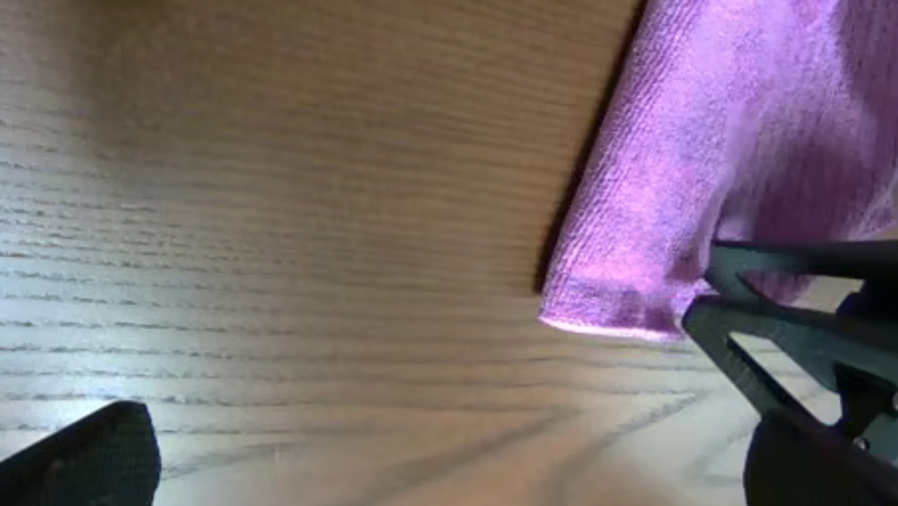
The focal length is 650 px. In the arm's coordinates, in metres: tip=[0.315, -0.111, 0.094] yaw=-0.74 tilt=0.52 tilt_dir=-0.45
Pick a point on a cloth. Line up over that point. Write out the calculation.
Cloth: pixel (823, 14)
Spot straight below the gripper: (264, 224)
Offset right in the image ≈ 0.223 m
Offset up in the image ≈ 0.057 m
Image right, in the arm's axes = (cos(yaw), sin(yaw)) = (cos(-0.74), sin(-0.74)) = (0.738, -0.674)
Image up, in the arm's axes = (-sin(yaw), cos(yaw)) = (0.674, 0.738)
Move = offset right × image right + offset up × image up = 0.223 × (0.738, -0.674) + 0.057 × (0.674, 0.738) = (0.203, -0.108) m
Goal = tip + move = (0.315, -0.111) + (0.203, -0.108) = (0.518, -0.219) m
Distance to move = √(0.203² + (-0.108)²) = 0.230 m
Lined up to begin with (within 0.02 m)? 0.230 ≥ 0.02, so no
